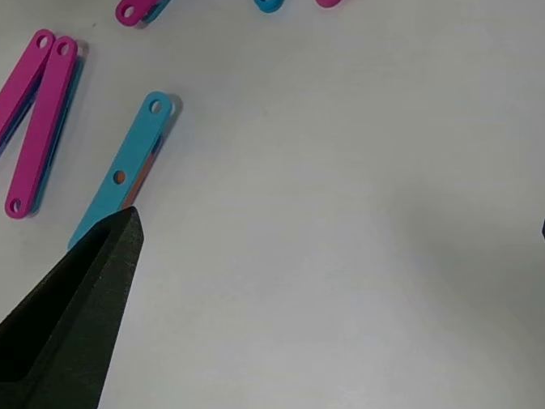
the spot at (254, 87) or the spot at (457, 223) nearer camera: spot at (457, 223)
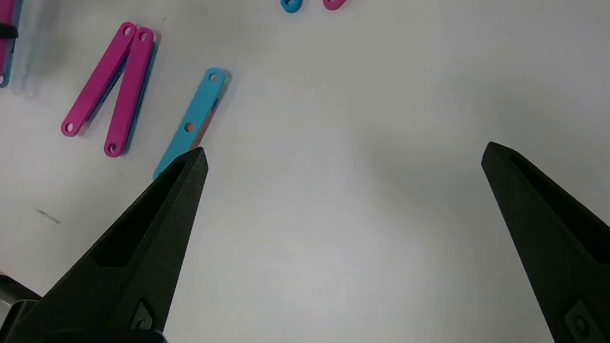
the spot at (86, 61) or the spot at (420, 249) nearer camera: spot at (420, 249)
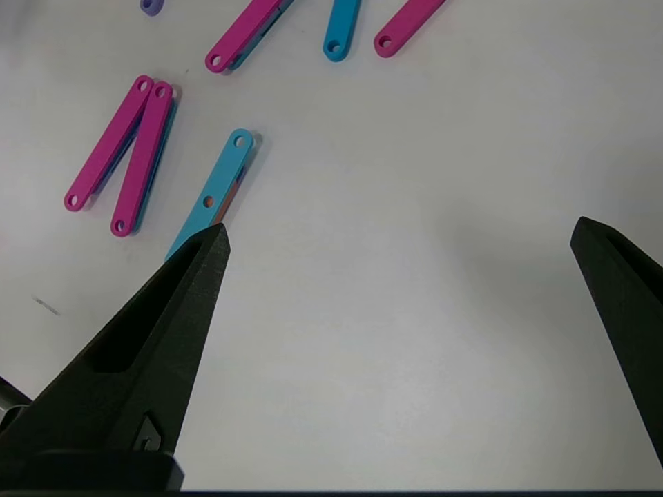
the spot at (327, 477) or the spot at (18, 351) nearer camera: spot at (327, 477)
